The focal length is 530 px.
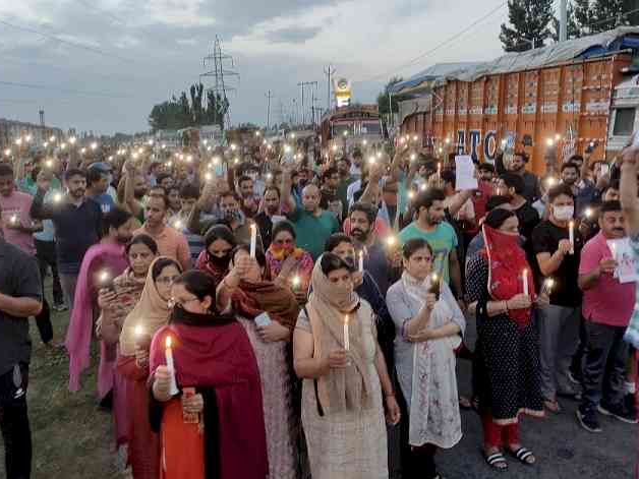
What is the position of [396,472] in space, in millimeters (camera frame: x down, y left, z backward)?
(1648, -543, -3718)

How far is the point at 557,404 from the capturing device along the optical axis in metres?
4.45

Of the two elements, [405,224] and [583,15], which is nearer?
[405,224]

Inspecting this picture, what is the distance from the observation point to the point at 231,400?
2.76 m

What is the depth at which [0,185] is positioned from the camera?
18.8 feet

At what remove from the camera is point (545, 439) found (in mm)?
4044

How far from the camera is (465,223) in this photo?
602 cm

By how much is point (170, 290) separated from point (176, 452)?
88 centimetres

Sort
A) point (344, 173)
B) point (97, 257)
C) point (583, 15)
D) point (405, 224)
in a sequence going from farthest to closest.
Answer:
point (583, 15)
point (344, 173)
point (405, 224)
point (97, 257)

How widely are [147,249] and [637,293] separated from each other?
313 centimetres

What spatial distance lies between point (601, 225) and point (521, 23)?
135 ft

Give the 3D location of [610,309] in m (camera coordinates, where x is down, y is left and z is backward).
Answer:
(0.54, -2.23, -4.03)

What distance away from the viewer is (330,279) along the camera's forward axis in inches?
115

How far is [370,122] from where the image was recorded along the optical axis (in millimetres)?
22589

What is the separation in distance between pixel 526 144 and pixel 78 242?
37.0 feet

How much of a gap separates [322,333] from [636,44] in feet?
36.5

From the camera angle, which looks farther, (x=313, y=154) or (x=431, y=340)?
(x=313, y=154)

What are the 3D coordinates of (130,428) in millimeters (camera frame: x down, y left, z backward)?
(1132, 1128, -3147)

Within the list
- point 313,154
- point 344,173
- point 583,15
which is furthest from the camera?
point 583,15

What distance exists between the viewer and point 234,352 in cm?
277

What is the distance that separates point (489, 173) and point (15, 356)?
5.85m

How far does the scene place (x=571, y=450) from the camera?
12.8 ft

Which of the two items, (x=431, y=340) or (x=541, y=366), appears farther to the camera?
(x=541, y=366)
